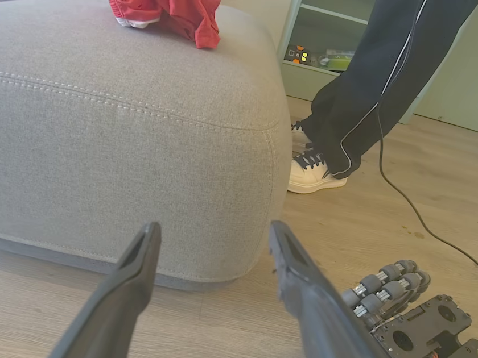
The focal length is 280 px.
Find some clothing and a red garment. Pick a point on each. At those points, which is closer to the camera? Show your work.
Clothing: at (400, 53), depth ≈ 58.3 cm
Red garment: at (185, 16), depth ≈ 35.2 cm
Compare the depths: 35.2 < 58.3
Answer: red garment
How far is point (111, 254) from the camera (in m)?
0.381
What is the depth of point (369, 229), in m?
0.772
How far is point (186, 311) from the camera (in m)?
0.477
